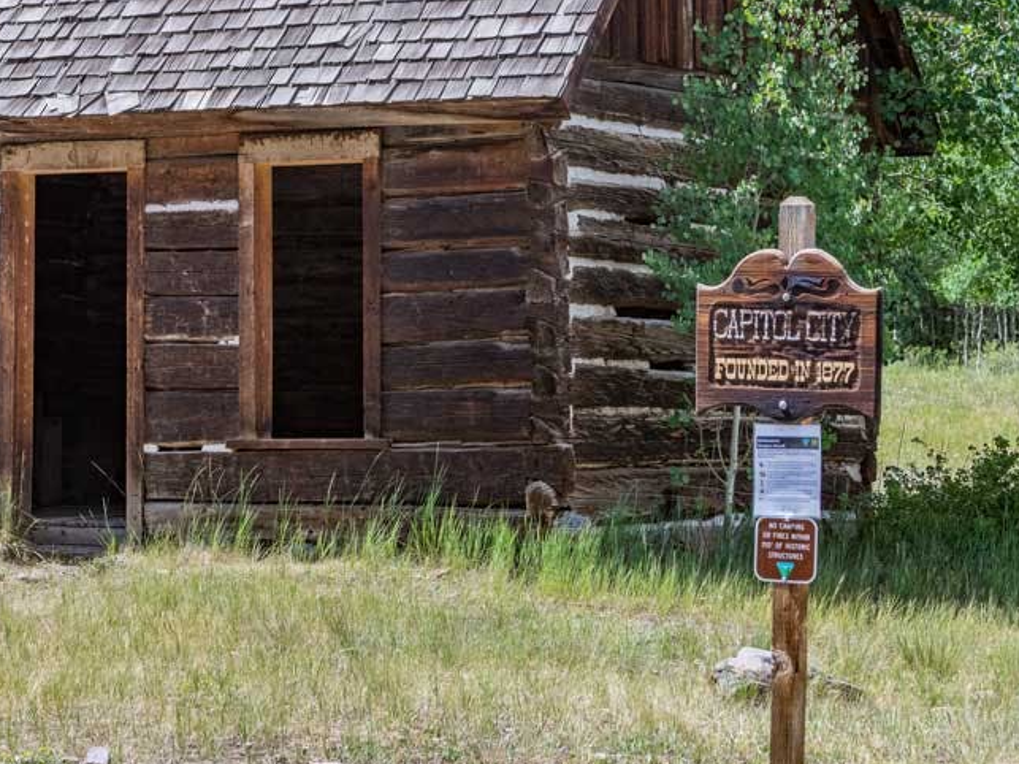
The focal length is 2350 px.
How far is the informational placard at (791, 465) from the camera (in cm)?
742.6
